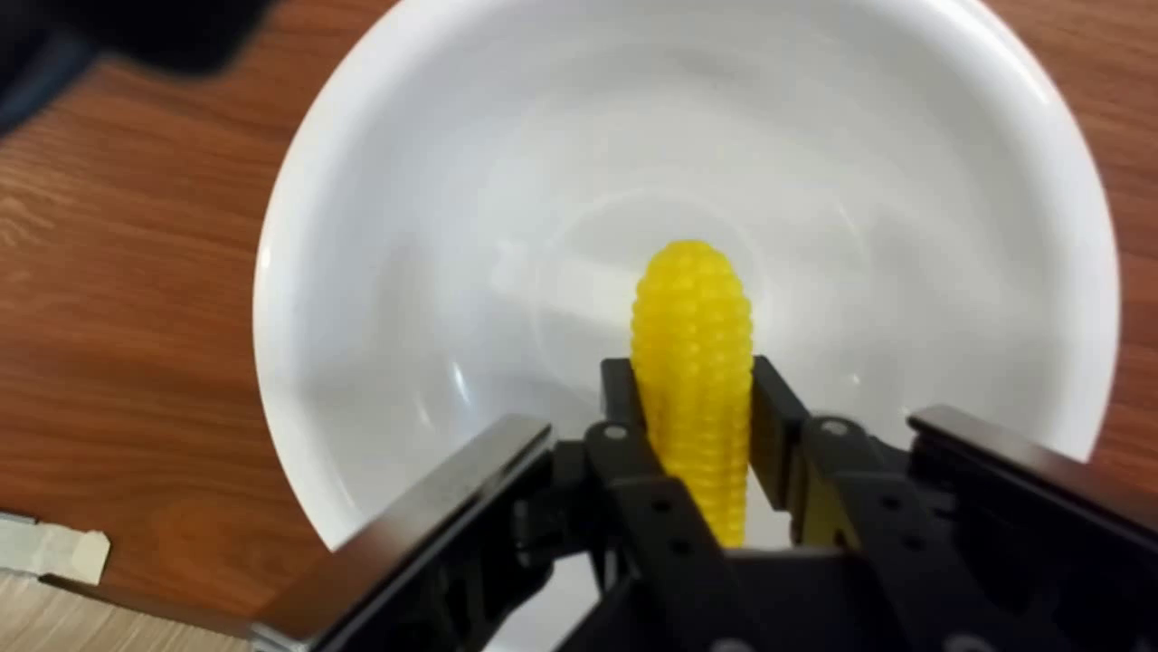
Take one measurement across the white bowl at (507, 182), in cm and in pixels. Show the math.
Physical span ≈ 20.8 cm
Edges: (254, 288), (1101, 185)
Apparent span = √((1101 - 254)² + (288 - 185)²) = 853 px
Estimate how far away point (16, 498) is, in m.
0.270
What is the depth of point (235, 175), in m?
0.232
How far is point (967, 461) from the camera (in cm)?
11.6
